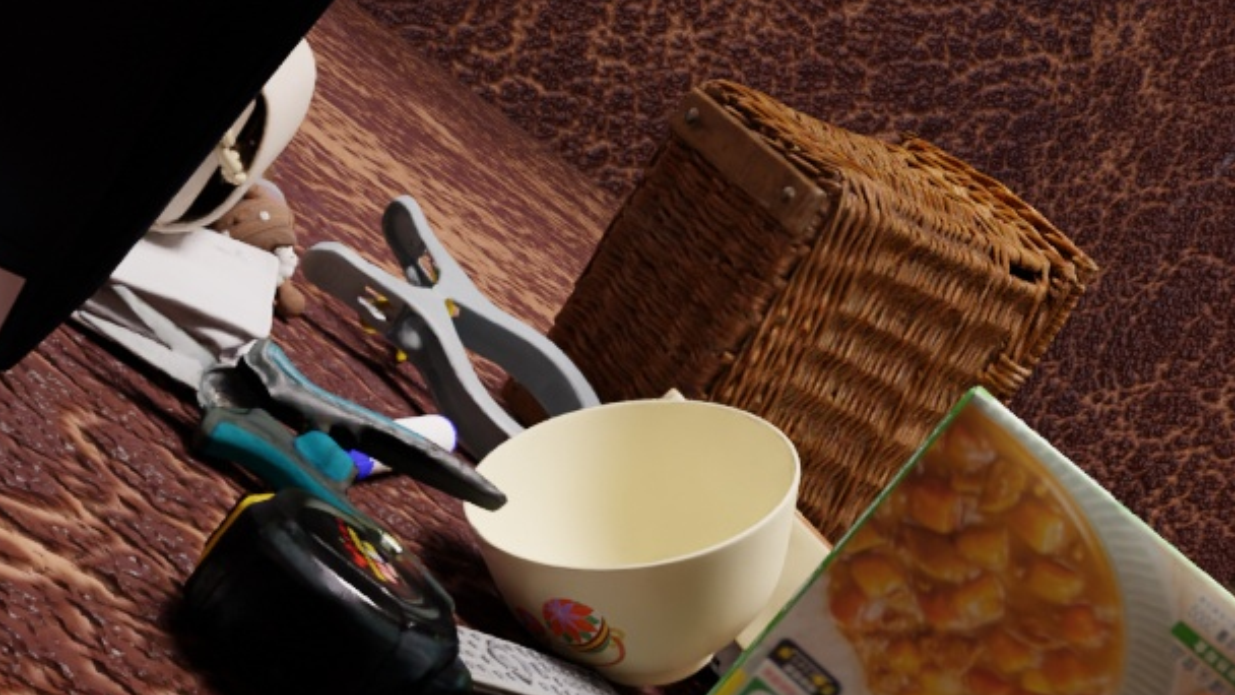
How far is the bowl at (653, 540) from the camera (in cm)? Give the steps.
Opposite edges: (464, 514), (799, 516)
True size ~ 12.0 cm
Size in the image = sqrt((799 - 464)**2 + (516 - 514)**2) = 335 px
Focal length ~ 1860 px
Depth = focal length * true size / size in the image = 1860 * 12.0 / 335 = 66.6 cm
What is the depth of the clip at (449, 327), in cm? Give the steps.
Opposite edges: (390, 200), (583, 408)
True size ~ 13.1 cm
Size in the image = sqrt((583 - 390)**2 + (408 - 200)**2) = 284 px
Depth = focal length * true size / size in the image = 1860 * 13.1 / 284 = 85.8 cm
